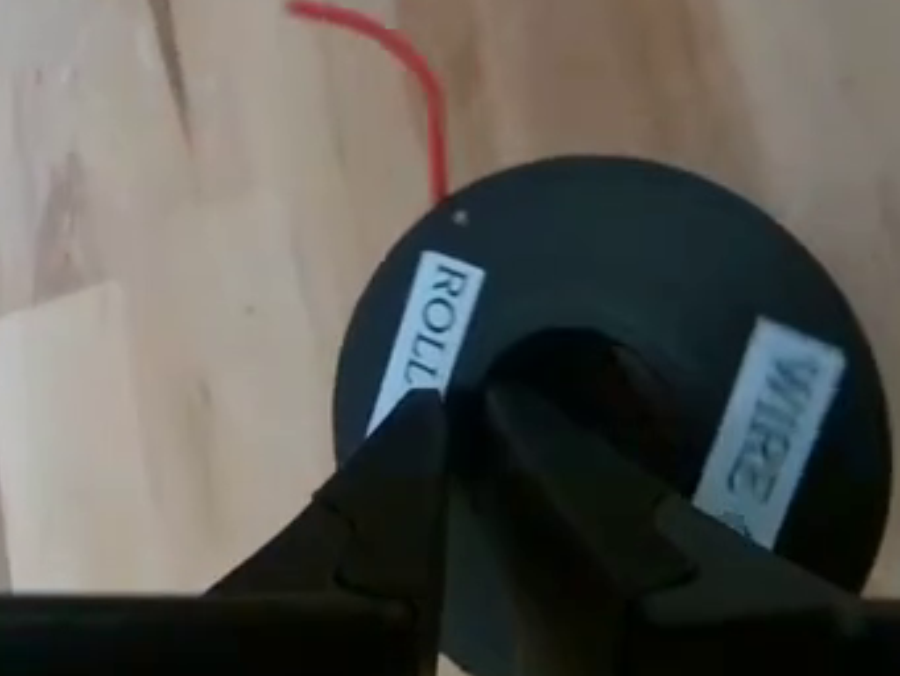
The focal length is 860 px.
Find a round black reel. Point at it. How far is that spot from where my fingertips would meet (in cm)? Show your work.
Where the fingertips would meet: pixel (472, 429), depth ≈ 11.0 cm
Round black reel: pixel (629, 286), depth ≈ 10.2 cm
Ahead = object depth − fingertip depth = 10.2 − 11.0 = -0.8 cm
Right of the fingertips ≈ 1.8 cm
Down from the fingertips ≈ -1.8 cm
Distance = √(ahead² + right² + down²) = √((-0.8)² + 1.8² + (-1.8)²) = 2.7 cm
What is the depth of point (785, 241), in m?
0.10
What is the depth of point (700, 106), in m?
0.13
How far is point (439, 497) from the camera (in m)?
0.07
